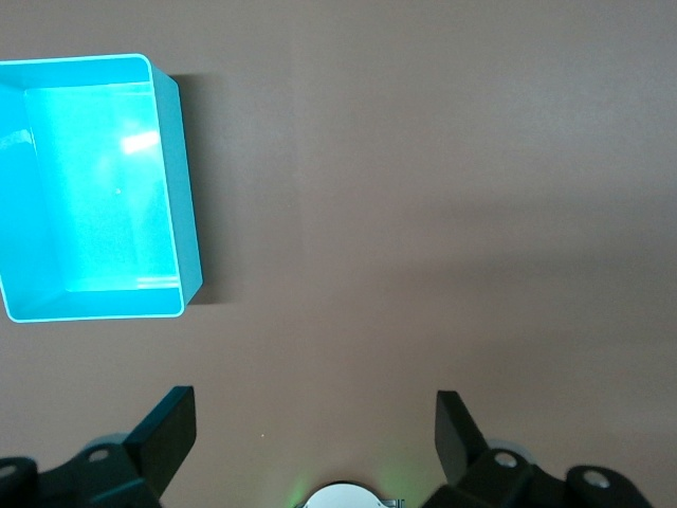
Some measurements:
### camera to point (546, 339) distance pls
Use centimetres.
64.3cm.

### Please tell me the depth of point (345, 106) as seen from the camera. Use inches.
22.4in.

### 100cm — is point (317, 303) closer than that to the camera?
Yes.

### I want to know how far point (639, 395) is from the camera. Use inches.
26.1in.

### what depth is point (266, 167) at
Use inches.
23.3in.

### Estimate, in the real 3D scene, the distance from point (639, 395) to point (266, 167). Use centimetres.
69.6cm.

